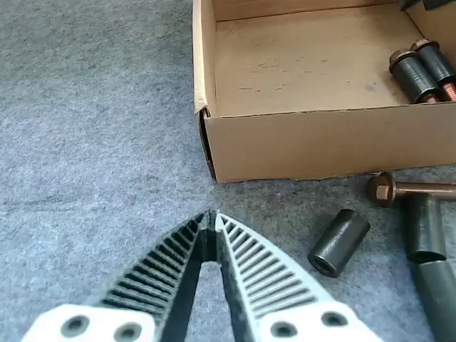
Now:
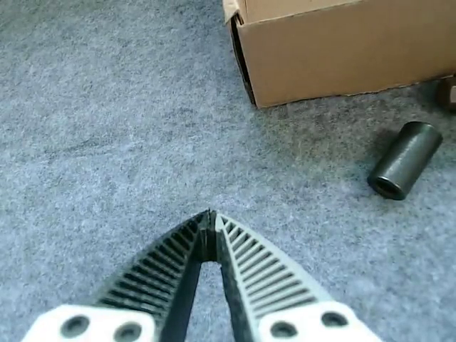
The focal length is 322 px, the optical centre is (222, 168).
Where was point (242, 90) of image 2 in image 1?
[205, 165]
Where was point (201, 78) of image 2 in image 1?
[170, 150]
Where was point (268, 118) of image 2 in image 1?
[226, 192]
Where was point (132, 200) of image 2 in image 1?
[88, 260]
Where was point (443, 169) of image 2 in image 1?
[371, 253]
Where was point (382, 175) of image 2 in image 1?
[319, 254]
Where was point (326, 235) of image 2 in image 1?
hidden
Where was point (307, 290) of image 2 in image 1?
on the gripper
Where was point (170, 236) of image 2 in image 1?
on the gripper
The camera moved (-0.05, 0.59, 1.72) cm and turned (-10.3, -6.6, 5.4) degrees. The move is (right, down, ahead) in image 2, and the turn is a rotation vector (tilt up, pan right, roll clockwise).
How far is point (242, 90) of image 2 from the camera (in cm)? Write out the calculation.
Same point in image 1: (205, 165)
Lens distortion: small
With the camera's turn undone = (205, 165) rotated by (10.3, 6.6, -5.4) degrees = (239, 106)
Parallax in y = 106 - 90 = 16 px
Pixels from centre = 106 - 168 = -62 px
Depth = (focal length * move down - pixels from centre * move ahead) / parallax = (322 * 0.59 - (-62) * 1.72) / 16 = (189.98 - (-106.64)) / 16 = 296.62 / 16 = 18.5 cm
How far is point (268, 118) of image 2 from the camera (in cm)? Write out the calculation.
Same point in image 1: (226, 192)
Lens distortion: small
With the camera's turn undone = (226, 192) rotated by (10.3, 6.6, -5.4) degrees = (263, 132)
Parallax in y = 132 - 118 = 14 px
Pixels from centre = 132 - 168 = -36 px
Depth = (focal length * move down - pixels from centre * move ahead) / parallax = (322 * 0.59 - (-36) * 1.72) / 14 = (189.98 - (-61.92)) / 14 = 251.9 / 14 = 18.0 cm
